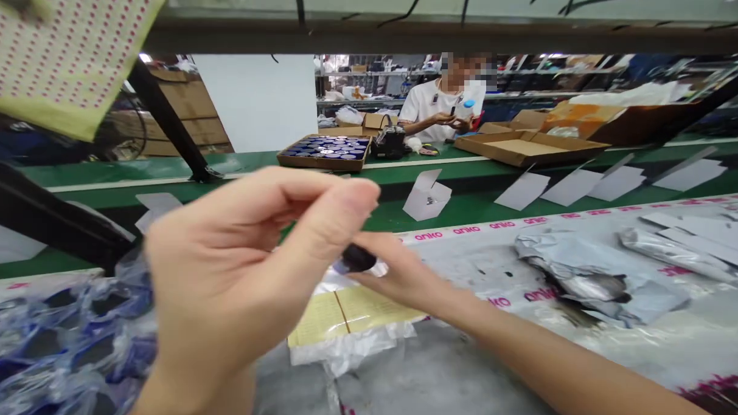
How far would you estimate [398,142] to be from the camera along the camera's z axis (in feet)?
2.638

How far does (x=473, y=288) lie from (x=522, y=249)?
0.478 feet

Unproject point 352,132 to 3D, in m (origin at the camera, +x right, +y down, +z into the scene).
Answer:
(-0.165, -0.969, 1.830)

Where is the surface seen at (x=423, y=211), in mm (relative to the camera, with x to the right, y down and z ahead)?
(123, 11, 491)

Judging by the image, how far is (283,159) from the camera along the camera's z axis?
2.156 ft

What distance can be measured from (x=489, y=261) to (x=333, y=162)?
1.786 feet

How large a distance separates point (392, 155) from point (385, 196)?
0.228 metres

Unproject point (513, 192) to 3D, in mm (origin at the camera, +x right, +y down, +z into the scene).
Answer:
(367, -55, 597)

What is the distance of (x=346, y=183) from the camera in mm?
66

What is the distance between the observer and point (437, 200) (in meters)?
0.509

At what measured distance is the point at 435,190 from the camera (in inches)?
20.00

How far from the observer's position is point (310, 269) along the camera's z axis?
6.0 centimetres

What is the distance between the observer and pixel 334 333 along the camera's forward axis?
260 millimetres

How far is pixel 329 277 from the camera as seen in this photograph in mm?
326

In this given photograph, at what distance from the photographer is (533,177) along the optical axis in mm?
591
